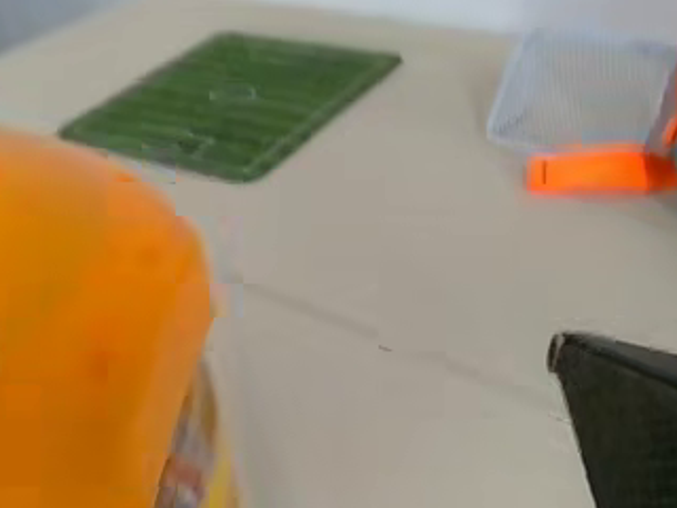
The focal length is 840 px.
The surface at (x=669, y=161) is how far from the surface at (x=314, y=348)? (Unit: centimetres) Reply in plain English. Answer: Somewhere around 25.0 cm.
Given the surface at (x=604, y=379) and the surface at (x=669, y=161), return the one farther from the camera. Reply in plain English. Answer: Farther: the surface at (x=669, y=161)
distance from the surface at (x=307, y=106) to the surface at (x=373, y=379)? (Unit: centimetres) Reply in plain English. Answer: Roughly 31.1 cm.
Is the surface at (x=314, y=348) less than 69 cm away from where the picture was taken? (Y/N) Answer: Y
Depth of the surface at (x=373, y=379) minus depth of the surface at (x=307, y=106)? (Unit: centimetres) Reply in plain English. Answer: Estimated -25.5 cm.
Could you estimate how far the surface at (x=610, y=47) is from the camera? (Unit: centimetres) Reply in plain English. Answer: Depth: 59.9 cm.
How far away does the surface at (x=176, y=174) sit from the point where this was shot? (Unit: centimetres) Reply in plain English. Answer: Depth: 58.1 cm.
